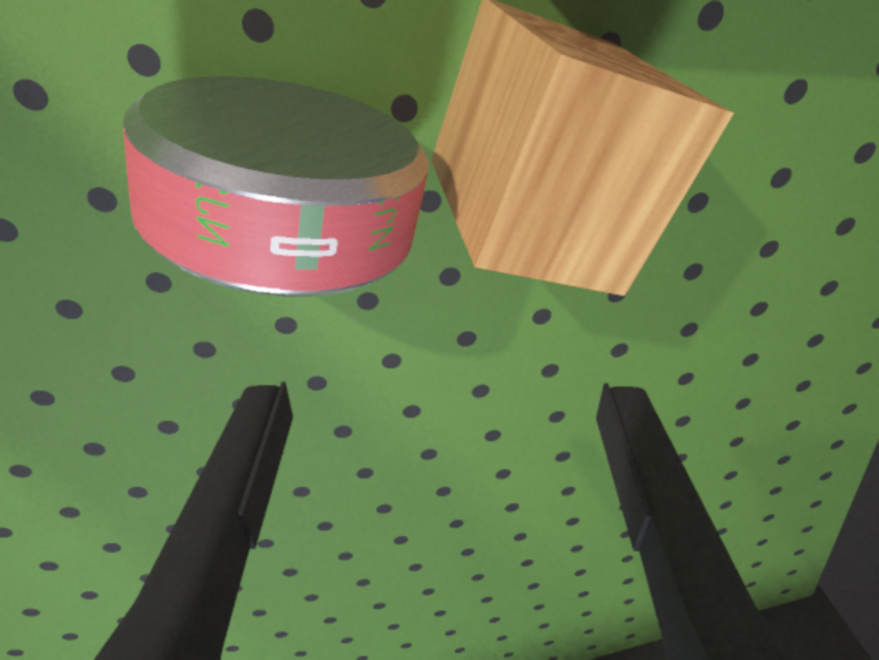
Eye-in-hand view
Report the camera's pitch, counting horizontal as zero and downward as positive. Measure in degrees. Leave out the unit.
50

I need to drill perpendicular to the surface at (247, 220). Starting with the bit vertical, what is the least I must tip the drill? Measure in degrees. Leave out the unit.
11

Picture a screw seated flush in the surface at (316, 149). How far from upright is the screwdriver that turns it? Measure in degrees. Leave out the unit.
90

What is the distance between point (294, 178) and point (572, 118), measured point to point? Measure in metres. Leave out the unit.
0.070

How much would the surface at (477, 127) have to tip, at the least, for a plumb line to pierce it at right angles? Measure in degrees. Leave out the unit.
90

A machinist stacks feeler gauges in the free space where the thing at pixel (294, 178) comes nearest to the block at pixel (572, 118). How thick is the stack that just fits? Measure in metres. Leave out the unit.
0.012

